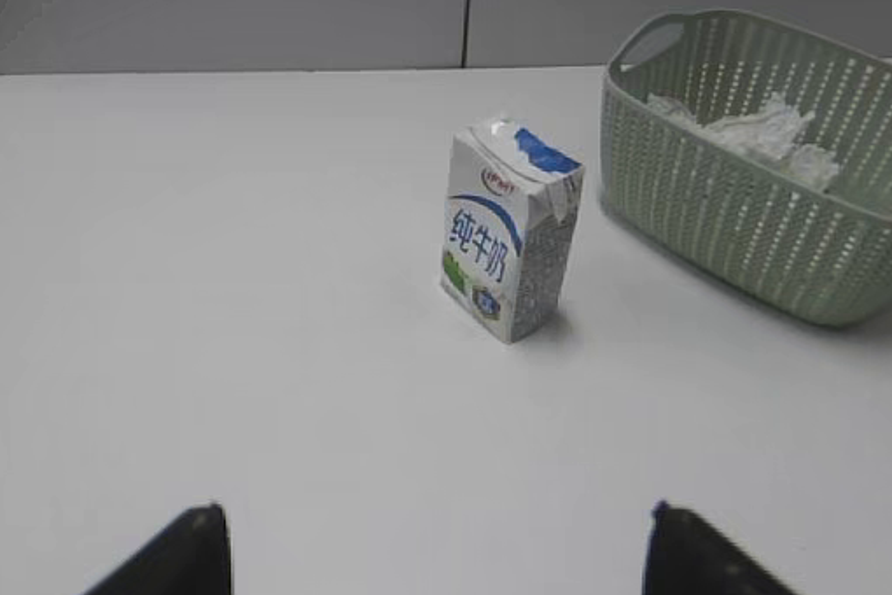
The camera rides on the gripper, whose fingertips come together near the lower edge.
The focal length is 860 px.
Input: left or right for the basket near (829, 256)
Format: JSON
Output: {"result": "right"}
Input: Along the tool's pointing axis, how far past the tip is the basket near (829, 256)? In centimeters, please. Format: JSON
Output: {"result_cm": 34.6}
